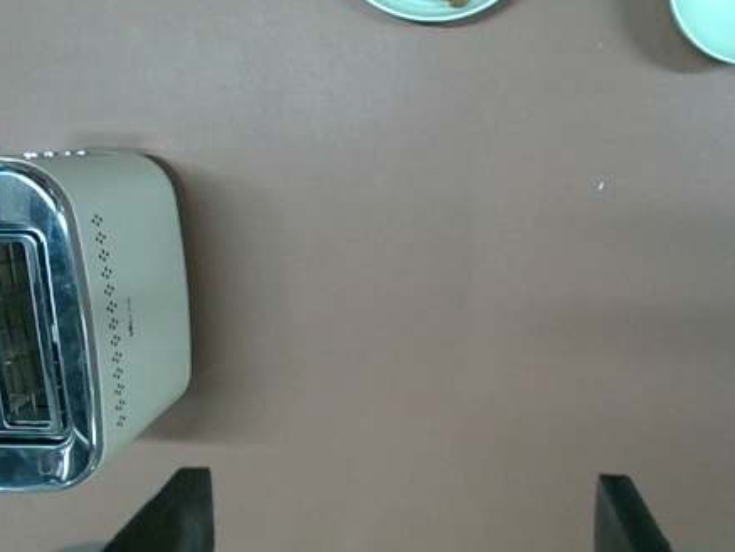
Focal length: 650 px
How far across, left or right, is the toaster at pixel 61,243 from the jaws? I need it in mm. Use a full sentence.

The lateral shift required before the jaws line up with the toaster at pixel 61,243 is 255 mm left.

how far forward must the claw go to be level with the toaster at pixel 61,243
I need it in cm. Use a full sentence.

The remaining forward travel before the fingers are even with the toaster at pixel 61,243 is 28.6 cm.

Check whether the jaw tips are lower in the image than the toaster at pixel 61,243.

Yes.

